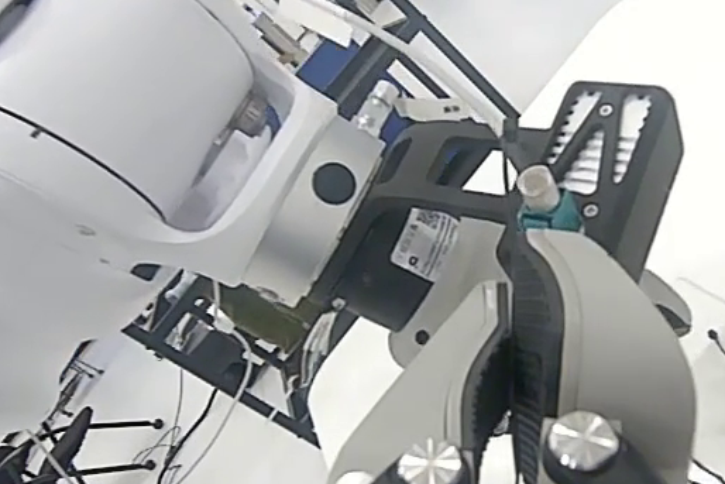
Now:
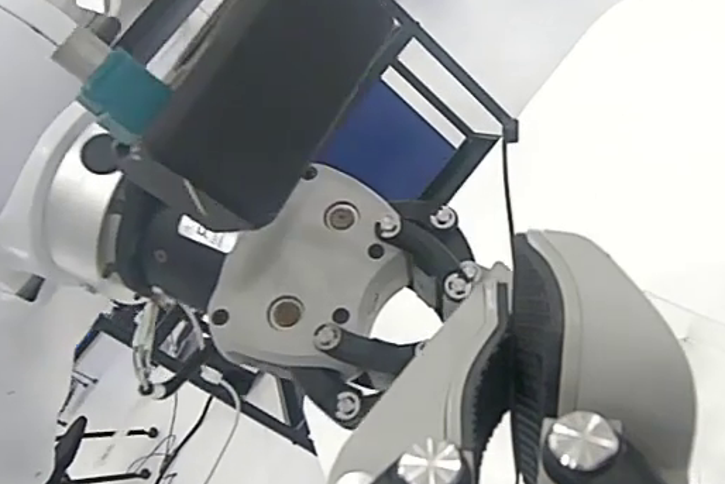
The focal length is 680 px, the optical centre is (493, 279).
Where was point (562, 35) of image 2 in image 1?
[569, 29]
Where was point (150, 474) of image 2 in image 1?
[155, 465]
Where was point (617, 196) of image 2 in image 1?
hidden
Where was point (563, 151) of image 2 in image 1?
hidden
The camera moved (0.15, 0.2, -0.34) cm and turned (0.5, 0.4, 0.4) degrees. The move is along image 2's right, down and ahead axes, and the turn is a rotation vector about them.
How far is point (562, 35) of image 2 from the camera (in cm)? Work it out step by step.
Same point in image 1: (569, 29)
Lens distortion: small
Corrected for the turn = (569, 29) rotated by (-0.5, -0.4, -0.4) degrees = (562, 35)
Shift in x = 562 − 562 = 0 px, too small to triangulate
Estimated depth ≈ 306.0 cm
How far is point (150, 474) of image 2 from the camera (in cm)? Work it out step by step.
Same point in image 1: (155, 465)
Lens distortion: too large to triangulate
Estimated depth ≈ 373.0 cm
